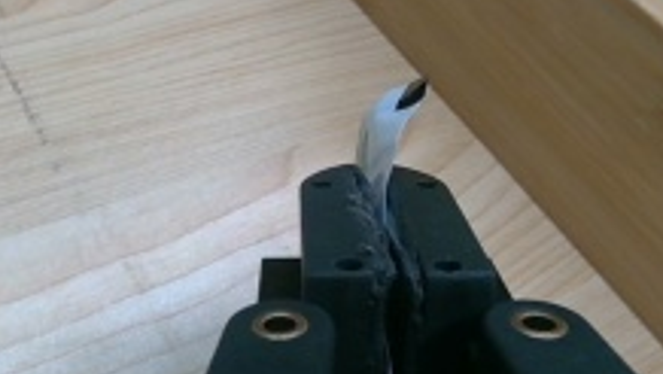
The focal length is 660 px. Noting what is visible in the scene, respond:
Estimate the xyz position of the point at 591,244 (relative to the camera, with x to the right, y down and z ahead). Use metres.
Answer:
(0.085, 0.019, 0.215)

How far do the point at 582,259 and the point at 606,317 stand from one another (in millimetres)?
22

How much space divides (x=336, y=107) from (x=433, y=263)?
0.508 feet

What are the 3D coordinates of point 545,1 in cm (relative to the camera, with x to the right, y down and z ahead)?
(6.5, -5.6, 20.5)

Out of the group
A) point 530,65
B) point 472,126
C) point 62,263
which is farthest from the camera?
point 472,126

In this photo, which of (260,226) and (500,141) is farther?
(500,141)

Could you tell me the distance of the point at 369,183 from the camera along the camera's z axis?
115 mm

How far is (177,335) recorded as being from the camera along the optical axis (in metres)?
0.166

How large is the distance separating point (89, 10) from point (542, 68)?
0.509 feet

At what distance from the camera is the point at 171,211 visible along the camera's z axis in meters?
0.189

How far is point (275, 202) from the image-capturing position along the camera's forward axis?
0.201 meters

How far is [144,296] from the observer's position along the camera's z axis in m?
0.170

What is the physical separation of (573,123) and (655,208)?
3.6 cm

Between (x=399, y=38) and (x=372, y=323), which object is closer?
(x=372, y=323)

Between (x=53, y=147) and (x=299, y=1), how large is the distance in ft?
0.395

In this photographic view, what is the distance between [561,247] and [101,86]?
0.160 metres

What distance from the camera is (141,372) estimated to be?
0.157m

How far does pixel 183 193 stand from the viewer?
0.194m

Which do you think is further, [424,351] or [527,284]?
[527,284]

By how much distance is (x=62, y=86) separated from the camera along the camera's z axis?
209 millimetres

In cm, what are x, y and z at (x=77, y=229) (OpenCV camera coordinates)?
(-6.9, 1.2, 17.8)

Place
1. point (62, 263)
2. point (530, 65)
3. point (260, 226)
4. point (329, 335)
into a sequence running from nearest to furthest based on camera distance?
1. point (329, 335)
2. point (62, 263)
3. point (260, 226)
4. point (530, 65)

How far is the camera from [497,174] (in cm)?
23.5
